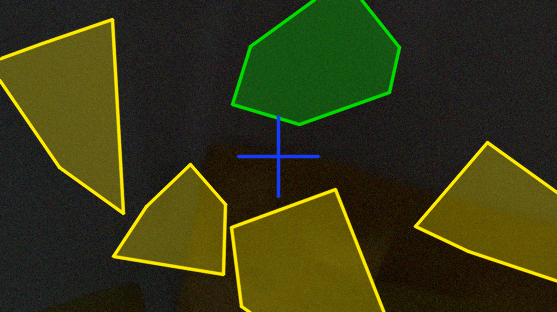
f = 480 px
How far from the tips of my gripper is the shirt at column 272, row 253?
Roughly 1.1 cm.
